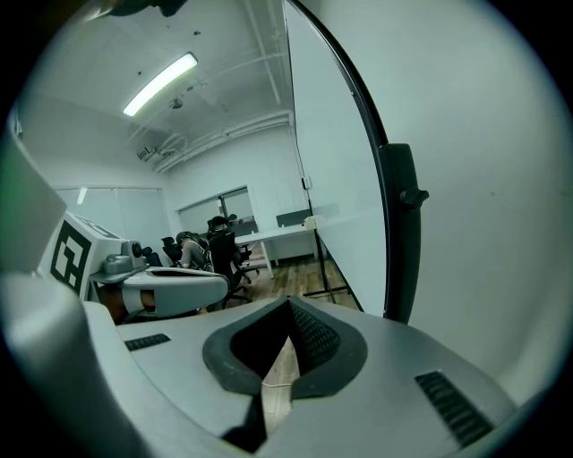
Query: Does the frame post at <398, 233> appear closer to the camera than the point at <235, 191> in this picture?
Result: Yes.
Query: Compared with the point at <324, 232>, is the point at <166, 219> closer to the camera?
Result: No.
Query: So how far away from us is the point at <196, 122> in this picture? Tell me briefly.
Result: About 2.35 m from the camera.
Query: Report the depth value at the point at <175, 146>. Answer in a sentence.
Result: Its depth is about 2.39 m.
